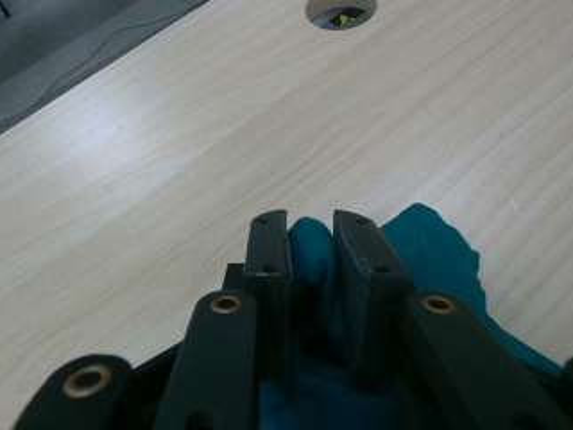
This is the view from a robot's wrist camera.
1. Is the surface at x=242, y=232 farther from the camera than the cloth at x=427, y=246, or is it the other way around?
the surface at x=242, y=232
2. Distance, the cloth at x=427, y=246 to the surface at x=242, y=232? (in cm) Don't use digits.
nine centimetres
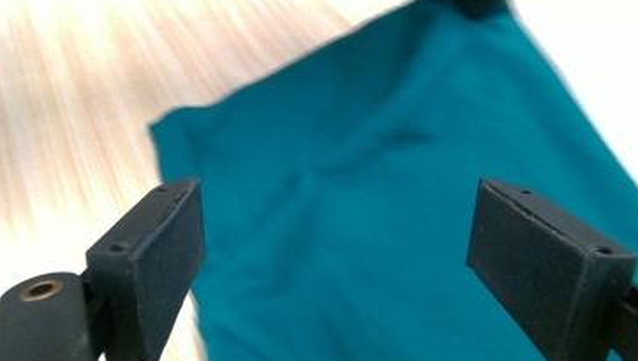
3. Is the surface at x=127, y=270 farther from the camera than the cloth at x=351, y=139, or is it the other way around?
the cloth at x=351, y=139
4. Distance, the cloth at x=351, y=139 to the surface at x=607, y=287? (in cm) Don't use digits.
sixteen centimetres
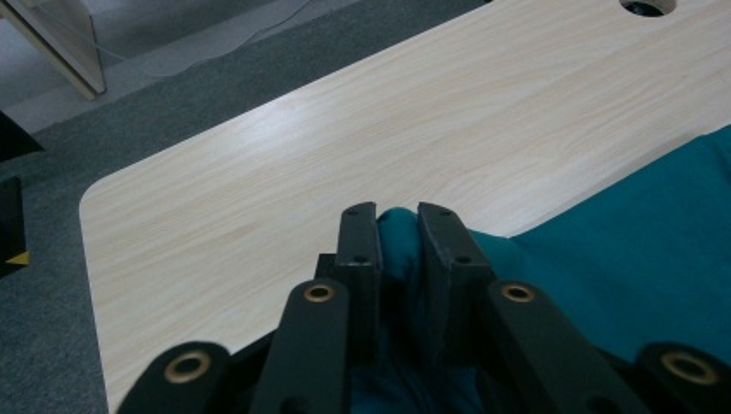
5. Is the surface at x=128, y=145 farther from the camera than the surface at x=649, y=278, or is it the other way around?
the surface at x=128, y=145
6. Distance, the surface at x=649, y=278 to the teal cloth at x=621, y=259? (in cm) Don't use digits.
two centimetres
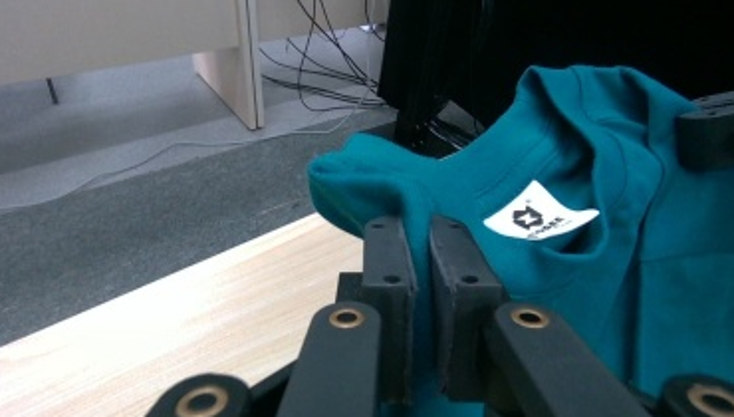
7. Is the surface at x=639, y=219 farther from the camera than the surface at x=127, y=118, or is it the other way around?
the surface at x=127, y=118
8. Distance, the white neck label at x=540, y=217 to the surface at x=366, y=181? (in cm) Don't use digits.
six centimetres
